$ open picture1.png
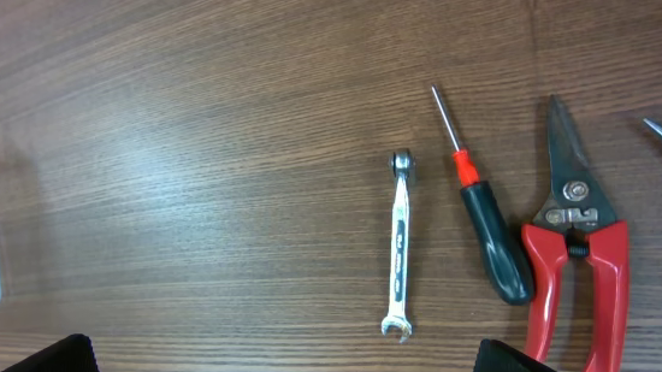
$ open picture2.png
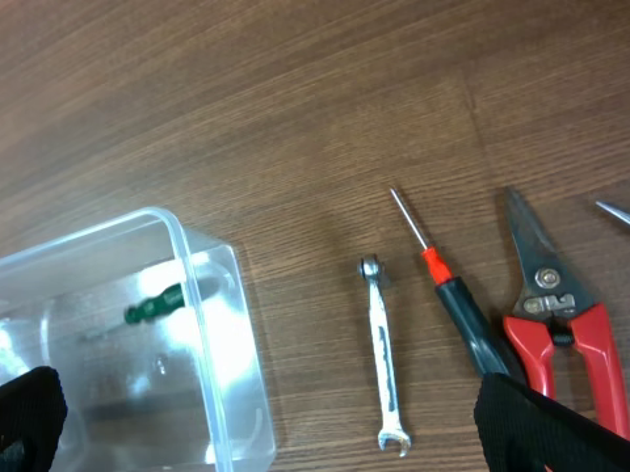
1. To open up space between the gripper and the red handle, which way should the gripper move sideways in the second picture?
left
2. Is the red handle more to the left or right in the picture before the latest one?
right
